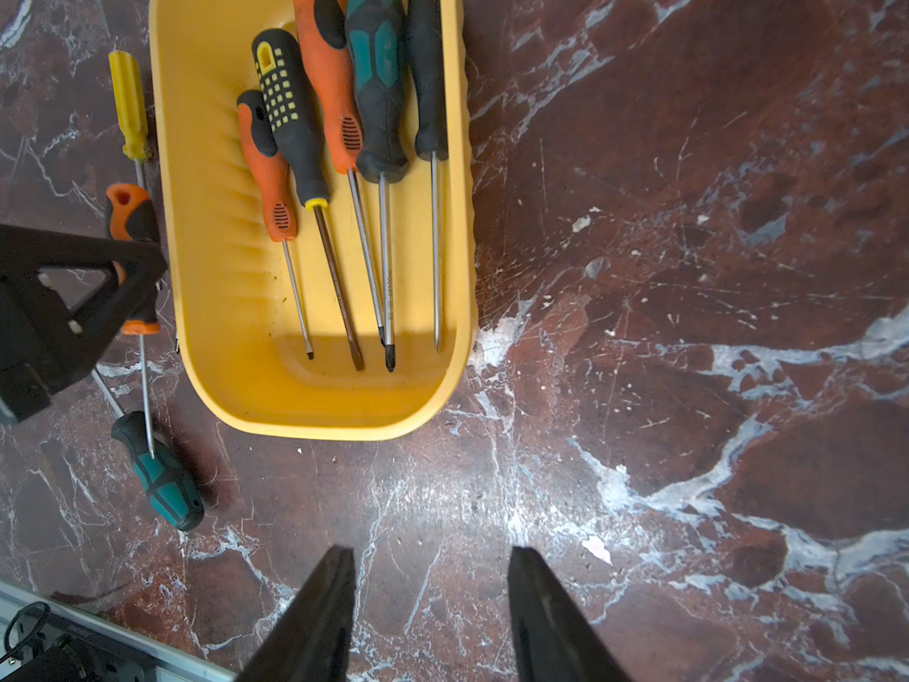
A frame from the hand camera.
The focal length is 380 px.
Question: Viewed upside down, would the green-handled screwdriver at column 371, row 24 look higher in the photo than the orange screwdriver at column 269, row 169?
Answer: No

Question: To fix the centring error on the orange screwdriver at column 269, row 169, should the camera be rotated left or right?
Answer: Left

